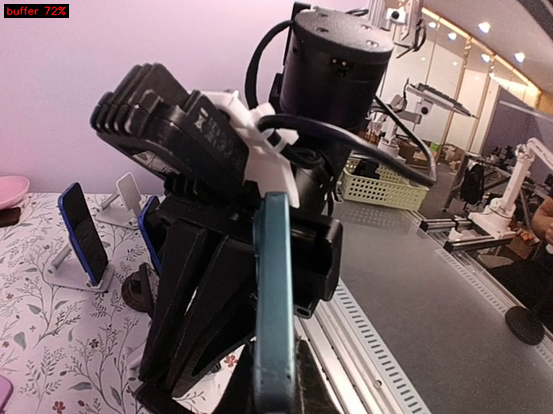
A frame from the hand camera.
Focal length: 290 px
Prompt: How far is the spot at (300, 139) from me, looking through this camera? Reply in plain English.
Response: It's roughly 7 inches from the lens.

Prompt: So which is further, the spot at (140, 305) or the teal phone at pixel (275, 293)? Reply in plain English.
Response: I'd go with the spot at (140, 305).

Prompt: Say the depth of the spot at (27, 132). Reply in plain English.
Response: 22 inches.

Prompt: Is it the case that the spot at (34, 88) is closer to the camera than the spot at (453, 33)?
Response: Yes.

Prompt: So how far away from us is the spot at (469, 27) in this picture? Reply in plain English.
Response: 135 inches.

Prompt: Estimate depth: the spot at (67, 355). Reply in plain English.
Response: I'd estimate 11 inches.

